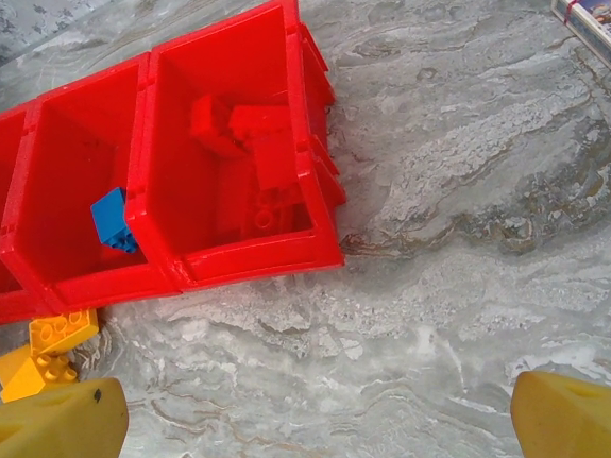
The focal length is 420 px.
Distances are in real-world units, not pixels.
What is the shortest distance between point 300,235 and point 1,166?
13.63 inches

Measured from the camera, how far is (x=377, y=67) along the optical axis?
33.0 centimetres

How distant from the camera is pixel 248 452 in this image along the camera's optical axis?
0.269 meters

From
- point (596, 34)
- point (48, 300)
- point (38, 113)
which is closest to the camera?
point (596, 34)

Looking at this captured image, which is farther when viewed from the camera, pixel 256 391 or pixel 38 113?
pixel 38 113

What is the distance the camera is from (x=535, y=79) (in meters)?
0.277

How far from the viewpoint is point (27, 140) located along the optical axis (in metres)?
0.341

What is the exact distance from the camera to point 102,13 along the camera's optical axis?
515mm

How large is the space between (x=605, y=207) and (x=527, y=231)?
43 millimetres

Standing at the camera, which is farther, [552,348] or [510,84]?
[510,84]

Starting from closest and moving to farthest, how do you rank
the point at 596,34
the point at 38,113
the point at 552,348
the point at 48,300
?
the point at 552,348 → the point at 596,34 → the point at 48,300 → the point at 38,113

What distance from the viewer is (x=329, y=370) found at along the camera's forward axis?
26.6 centimetres

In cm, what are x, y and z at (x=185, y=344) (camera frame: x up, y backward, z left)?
(-8.8, -31.4, 9.1)

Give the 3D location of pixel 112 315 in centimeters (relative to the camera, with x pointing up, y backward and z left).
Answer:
(-7.3, -35.1, 16.3)

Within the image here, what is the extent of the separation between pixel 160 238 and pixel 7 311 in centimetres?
18.3

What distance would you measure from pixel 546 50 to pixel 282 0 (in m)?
0.183

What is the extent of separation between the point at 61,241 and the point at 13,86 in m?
0.322

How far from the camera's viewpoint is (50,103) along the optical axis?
0.349 m

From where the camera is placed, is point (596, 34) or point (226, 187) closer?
point (596, 34)

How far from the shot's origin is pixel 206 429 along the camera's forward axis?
285 mm

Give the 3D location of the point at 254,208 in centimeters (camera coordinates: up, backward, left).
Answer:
(1.4, -29.5, 3.6)

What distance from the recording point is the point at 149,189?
26.8 centimetres

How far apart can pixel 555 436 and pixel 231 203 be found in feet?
0.933
